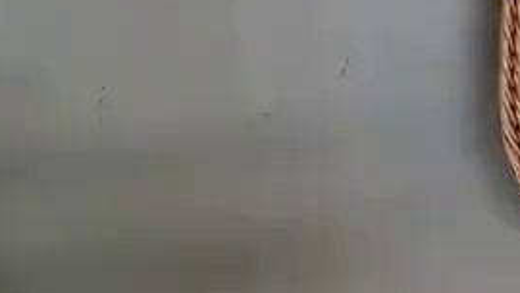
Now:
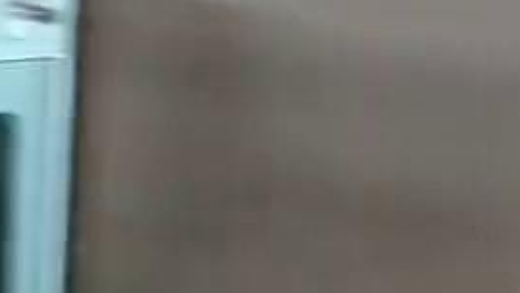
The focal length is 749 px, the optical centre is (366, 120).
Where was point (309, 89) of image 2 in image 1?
[25, 127]
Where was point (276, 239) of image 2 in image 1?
[24, 259]
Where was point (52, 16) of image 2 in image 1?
out of view
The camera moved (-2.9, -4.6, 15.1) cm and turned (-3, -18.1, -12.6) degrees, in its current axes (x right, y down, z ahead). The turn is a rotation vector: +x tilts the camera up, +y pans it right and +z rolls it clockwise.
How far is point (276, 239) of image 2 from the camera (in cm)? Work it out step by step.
In image 1: (24, 259)
Lens distortion: small
Without the rotation = (24, 259) rotated by (3, 18.1, 12.6) degrees = (266, 162)
Disparity in y = 162 - 239 = -77 px
Pixels from centre = 162 - 120 = 42 px
Depth = (focal length * move down - pixels from centre * move ahead) / disparity = (749 * (-4.6) - 42 * 15.1) / (-77) = (-3445.4 - 634.2) / (-77) = -4079.6 / (-77) = 53.0 cm
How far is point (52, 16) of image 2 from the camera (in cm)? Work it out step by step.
In image 1: out of view, so can't triangulate
Depth ≈ 49.0 cm
